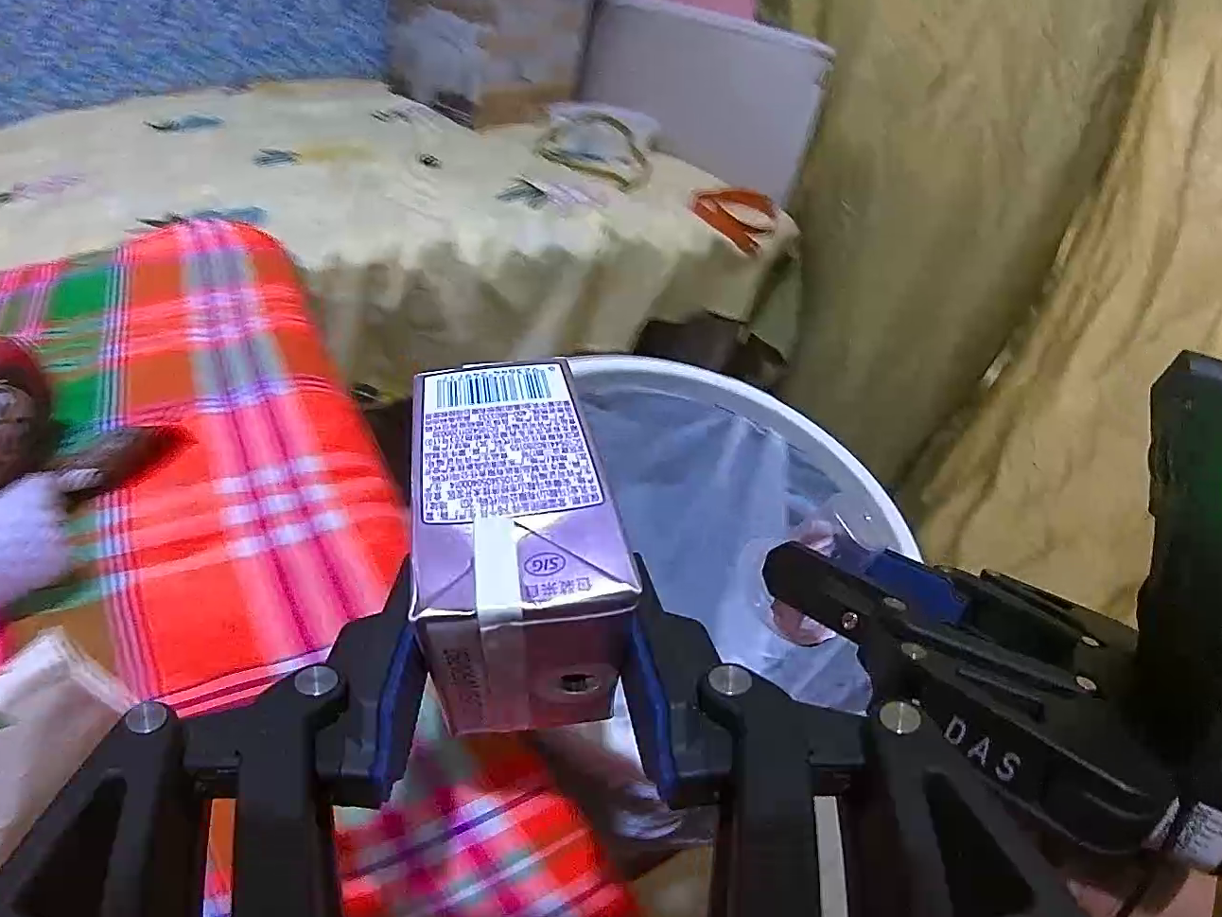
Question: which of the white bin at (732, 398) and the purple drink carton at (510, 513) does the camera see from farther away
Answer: white bin

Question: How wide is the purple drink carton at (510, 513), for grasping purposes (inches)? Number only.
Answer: 1.4

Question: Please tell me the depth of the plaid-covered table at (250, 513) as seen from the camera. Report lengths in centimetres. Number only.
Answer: 19.9

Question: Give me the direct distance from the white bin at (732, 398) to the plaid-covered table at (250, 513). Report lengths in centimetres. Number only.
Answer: 26.6

